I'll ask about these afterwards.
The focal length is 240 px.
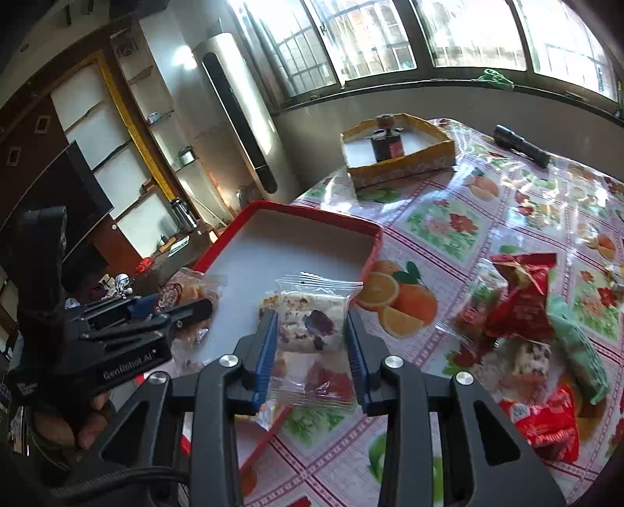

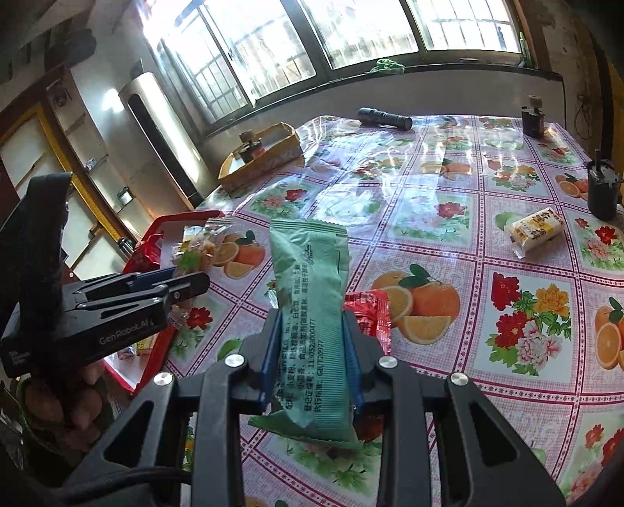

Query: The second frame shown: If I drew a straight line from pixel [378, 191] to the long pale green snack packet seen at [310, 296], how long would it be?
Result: 27.1 cm
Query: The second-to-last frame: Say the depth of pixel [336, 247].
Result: 26.7 cm
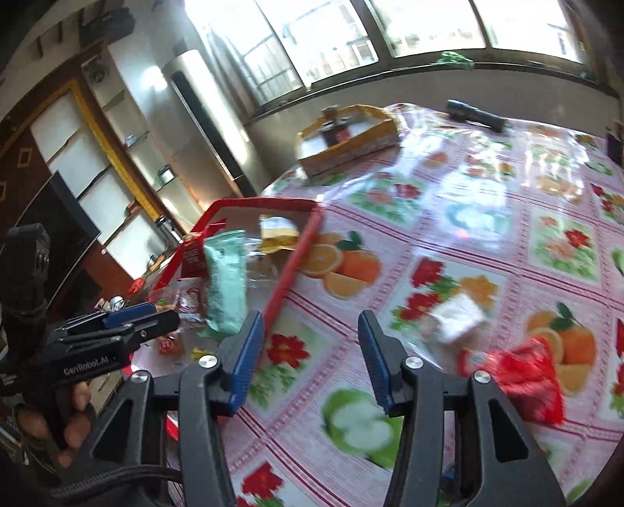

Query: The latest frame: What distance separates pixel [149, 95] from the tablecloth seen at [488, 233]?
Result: 235.1 cm
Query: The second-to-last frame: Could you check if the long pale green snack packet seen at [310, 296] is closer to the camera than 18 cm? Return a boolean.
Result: true
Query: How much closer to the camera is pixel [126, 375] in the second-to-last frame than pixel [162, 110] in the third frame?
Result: 124.4 cm
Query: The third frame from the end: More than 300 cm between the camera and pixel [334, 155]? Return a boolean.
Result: false
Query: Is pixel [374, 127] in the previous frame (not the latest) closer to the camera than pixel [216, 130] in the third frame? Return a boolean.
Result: true
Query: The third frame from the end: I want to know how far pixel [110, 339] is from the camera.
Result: 9.9 cm
